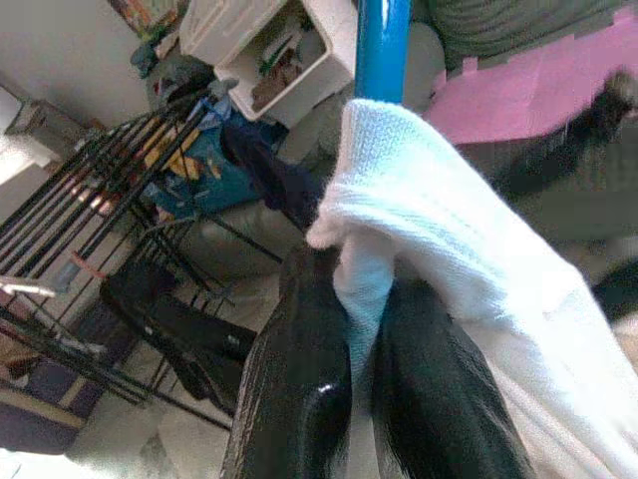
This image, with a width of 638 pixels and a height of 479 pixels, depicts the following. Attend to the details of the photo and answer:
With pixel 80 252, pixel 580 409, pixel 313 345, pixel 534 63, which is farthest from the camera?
pixel 534 63

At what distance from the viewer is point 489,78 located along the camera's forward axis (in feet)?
3.181

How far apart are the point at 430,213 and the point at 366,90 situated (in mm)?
32

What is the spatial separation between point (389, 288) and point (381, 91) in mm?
40

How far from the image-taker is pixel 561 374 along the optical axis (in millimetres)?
97

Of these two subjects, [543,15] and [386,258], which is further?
[543,15]

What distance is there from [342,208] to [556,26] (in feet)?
4.153

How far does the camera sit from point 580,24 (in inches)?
39.02

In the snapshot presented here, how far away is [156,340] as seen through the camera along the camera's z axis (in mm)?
724

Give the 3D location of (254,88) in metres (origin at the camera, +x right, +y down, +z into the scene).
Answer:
(-0.200, -0.456, 1.212)

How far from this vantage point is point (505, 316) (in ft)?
0.269

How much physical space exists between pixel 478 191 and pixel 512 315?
2.8 centimetres

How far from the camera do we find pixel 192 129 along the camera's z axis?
32.38 inches

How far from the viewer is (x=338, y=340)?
0.062 m

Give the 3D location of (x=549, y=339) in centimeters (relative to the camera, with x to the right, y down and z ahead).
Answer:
(5.5, 2.4, 9.5)

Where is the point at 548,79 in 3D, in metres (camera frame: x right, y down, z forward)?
(0.491, -0.344, 0.856)

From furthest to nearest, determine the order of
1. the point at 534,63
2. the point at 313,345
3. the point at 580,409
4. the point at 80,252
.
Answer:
the point at 534,63 > the point at 80,252 > the point at 580,409 > the point at 313,345

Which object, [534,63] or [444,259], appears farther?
[534,63]

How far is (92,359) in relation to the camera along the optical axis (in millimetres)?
1101

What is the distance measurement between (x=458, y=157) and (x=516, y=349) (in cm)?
4.7

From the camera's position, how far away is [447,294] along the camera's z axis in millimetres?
74

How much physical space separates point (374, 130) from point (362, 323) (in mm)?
33

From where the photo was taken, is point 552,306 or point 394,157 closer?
point 394,157
